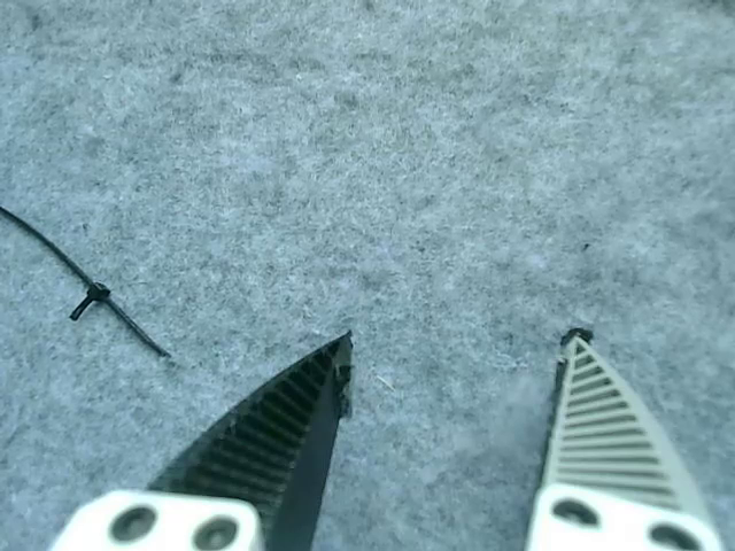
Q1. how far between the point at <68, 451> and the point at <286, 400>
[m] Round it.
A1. approx 0.10 m

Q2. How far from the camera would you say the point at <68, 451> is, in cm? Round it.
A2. About 16 cm.

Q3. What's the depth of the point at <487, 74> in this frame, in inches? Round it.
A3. That's 6 in.

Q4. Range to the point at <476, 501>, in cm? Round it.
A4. I'd say 13 cm.

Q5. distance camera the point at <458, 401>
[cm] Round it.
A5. Approximately 14 cm.

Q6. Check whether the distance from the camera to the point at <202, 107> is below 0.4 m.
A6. Yes

